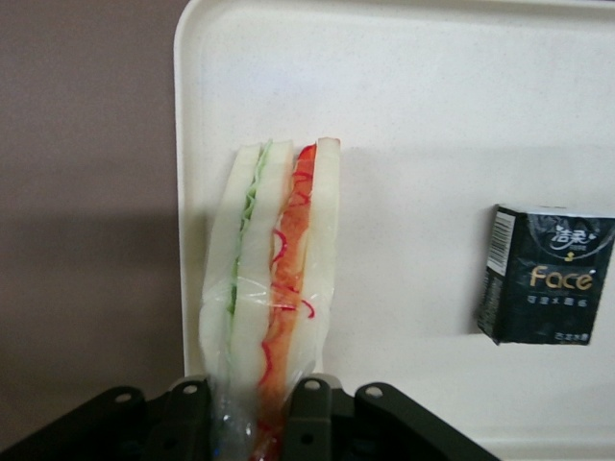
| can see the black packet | yep |
